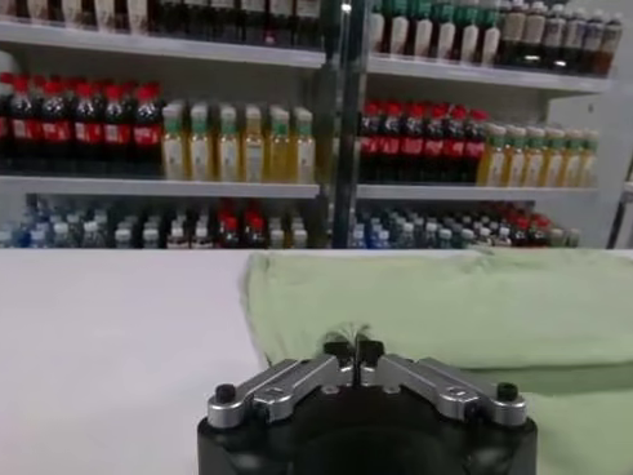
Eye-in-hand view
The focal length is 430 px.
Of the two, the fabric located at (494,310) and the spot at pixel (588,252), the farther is the spot at pixel (588,252).
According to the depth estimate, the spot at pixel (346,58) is 1.068 meters from the camera.
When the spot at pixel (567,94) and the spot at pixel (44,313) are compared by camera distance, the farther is the spot at pixel (567,94).
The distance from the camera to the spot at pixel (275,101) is 1.454 meters.
